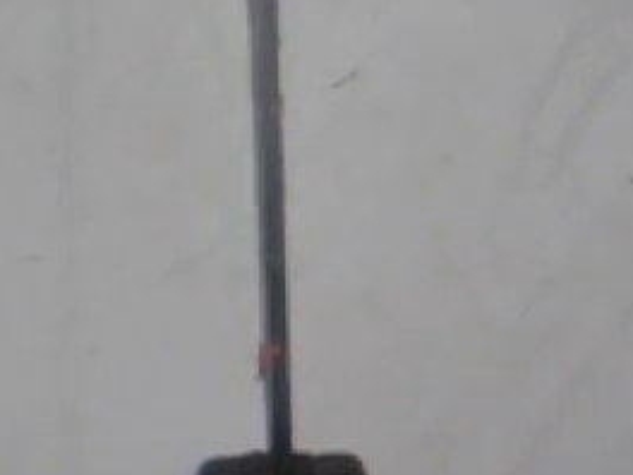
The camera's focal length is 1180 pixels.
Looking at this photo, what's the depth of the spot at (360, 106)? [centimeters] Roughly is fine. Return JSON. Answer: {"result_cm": 18}
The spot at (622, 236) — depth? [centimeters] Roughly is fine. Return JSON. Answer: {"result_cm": 18}
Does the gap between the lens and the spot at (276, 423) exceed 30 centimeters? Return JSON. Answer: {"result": false}
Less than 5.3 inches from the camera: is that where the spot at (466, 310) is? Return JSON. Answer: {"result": false}
